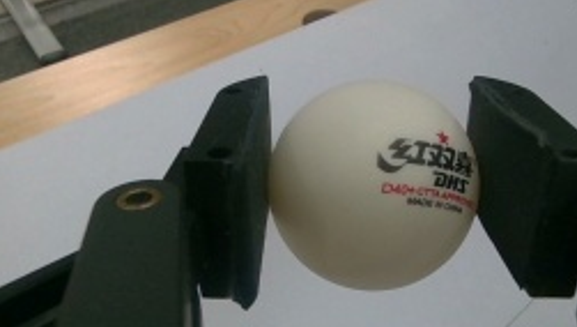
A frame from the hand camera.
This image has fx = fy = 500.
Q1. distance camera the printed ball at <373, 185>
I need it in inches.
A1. 4 inches

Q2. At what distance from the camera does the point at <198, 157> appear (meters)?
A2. 0.08 meters

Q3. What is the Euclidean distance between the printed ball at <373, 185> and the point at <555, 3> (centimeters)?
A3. 53 centimeters

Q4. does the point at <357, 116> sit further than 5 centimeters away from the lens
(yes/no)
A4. yes

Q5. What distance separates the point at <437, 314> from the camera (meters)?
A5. 0.28 meters

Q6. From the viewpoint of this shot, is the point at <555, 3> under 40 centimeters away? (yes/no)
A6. no

